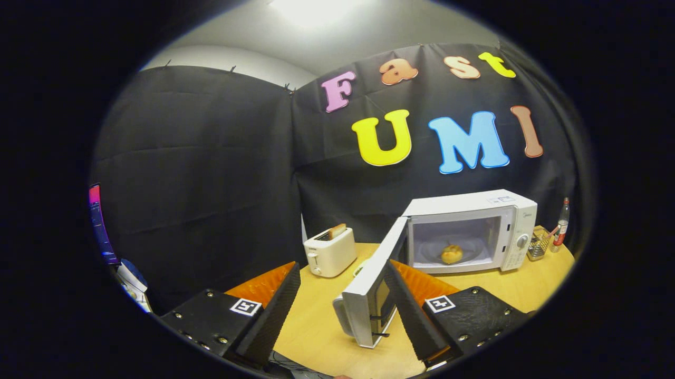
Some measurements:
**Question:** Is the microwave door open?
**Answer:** Yes, it's open.

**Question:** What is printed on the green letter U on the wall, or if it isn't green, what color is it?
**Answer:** Yellow

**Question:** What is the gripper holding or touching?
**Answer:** The gripper doesn't appear to be holding anything, though its right finger is close to or touching the open microwave door.

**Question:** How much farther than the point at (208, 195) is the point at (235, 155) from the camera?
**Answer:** approximately 11.6cm

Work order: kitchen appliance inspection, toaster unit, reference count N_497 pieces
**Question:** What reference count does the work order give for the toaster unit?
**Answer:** The work order gives a reference count of N_497 pieces.

